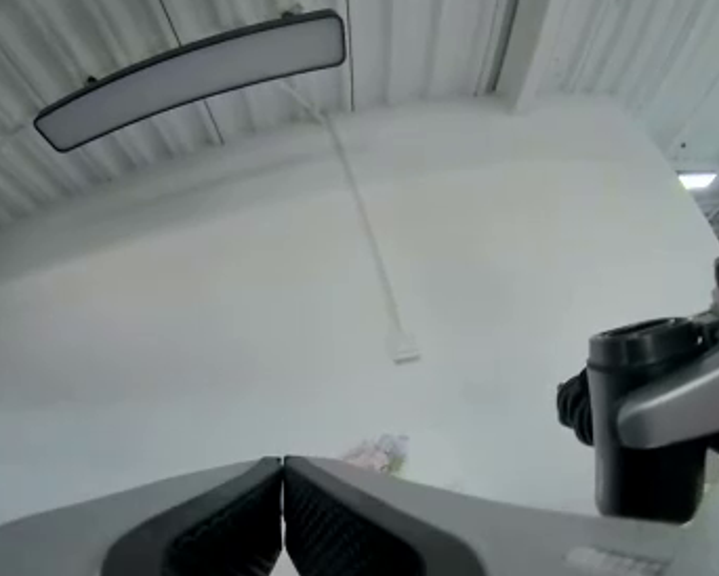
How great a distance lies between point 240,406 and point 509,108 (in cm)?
207.4

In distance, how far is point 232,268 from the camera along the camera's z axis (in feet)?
4.072

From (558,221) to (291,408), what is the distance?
4.469 ft

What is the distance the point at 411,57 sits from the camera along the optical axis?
146.3 centimetres

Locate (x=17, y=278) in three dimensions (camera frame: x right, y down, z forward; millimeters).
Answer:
(-1999, -84, 1220)

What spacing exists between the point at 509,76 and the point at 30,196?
298.5 centimetres

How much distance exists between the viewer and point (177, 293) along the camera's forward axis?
1187 millimetres

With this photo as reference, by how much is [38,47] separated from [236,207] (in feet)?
3.959

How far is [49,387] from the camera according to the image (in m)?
0.968

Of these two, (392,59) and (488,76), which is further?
(488,76)

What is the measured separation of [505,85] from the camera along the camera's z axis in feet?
5.443

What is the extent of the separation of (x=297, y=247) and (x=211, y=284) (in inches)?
15.49

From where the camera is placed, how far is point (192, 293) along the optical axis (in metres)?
1.189

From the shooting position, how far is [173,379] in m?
1.028

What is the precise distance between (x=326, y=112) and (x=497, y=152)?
91.1 cm

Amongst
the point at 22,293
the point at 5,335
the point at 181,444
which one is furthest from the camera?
the point at 22,293

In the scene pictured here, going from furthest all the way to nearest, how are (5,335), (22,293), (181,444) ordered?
(22,293) > (5,335) > (181,444)

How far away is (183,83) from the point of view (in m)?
0.921

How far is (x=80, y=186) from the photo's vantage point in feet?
4.741

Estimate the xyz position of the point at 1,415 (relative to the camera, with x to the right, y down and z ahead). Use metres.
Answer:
(-1.726, 0.634, 0.876)

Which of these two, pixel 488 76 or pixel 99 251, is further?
pixel 488 76

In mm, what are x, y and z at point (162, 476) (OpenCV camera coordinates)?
(-666, 674, 870)
